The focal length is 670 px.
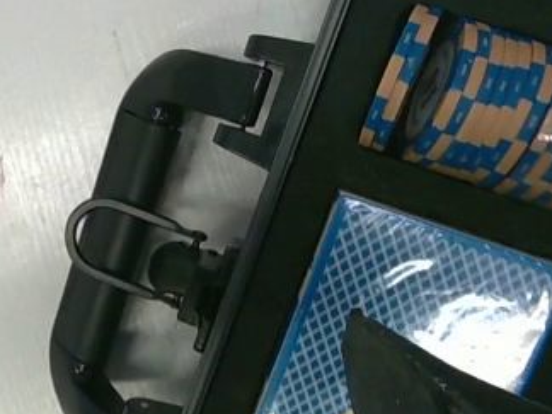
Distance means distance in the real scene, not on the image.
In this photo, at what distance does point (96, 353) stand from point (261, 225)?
8.3 centimetres

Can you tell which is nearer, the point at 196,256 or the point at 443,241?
the point at 443,241

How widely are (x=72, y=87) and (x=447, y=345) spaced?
154 millimetres

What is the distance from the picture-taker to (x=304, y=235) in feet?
0.635

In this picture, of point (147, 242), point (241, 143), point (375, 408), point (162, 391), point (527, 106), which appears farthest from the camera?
point (162, 391)

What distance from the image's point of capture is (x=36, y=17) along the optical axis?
9.29 inches

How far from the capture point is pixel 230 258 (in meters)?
0.199

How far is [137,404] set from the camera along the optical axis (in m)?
0.211

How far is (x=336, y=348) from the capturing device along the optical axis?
7.41 inches

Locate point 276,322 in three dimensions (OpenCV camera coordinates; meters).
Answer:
(0.000, 0.034, 0.196)

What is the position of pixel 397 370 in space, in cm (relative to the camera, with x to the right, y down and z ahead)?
(2.0, 2.7, 11.4)

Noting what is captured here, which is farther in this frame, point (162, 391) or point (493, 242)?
point (162, 391)

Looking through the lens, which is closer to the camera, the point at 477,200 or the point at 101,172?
the point at 477,200

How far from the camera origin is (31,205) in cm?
24.3

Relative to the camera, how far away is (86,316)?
8.97 inches

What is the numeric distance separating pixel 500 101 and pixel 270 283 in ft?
0.251

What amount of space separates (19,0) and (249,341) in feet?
0.484

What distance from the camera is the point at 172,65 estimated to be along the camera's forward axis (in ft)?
0.709

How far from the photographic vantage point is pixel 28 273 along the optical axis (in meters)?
0.246

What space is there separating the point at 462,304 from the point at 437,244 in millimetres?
18

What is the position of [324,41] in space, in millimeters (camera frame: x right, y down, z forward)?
(13, -45, 188)

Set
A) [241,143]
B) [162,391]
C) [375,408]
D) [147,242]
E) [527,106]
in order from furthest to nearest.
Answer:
1. [162,391]
2. [147,242]
3. [241,143]
4. [527,106]
5. [375,408]

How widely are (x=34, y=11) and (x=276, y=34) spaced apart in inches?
3.44
